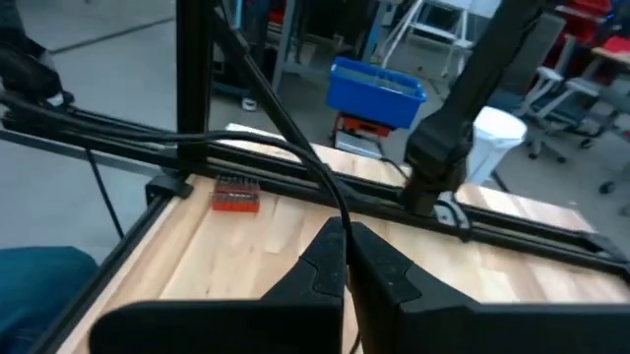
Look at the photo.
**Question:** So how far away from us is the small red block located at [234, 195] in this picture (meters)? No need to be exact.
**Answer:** 0.45 m.

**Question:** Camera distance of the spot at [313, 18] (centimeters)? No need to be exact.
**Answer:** 297 cm.

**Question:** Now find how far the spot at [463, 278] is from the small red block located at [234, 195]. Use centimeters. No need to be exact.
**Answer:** 34 cm.

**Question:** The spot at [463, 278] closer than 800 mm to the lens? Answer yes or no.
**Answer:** Yes.

